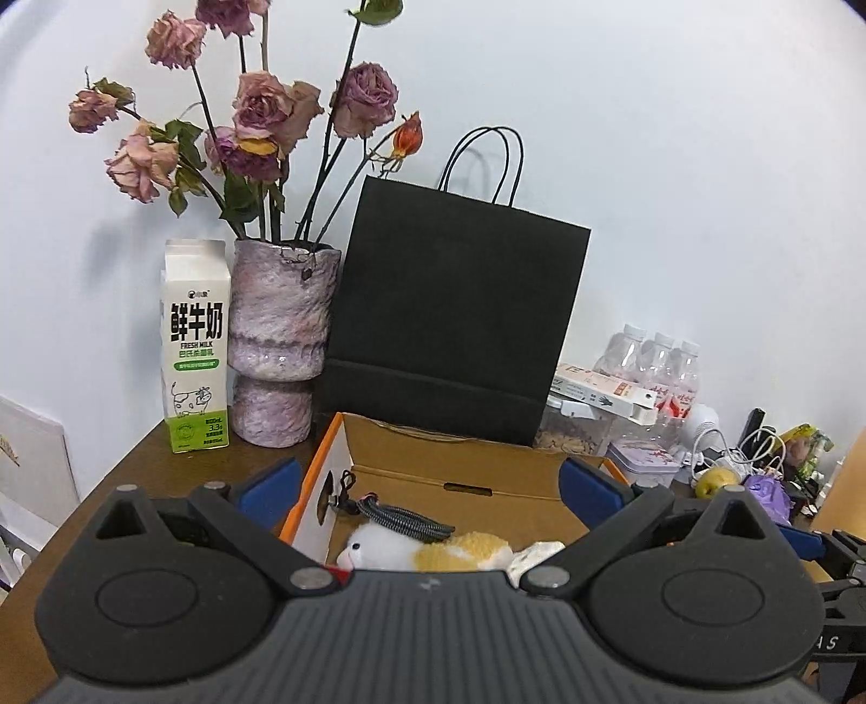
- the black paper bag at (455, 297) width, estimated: 25 centimetres
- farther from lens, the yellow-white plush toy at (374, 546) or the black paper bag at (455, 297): the black paper bag
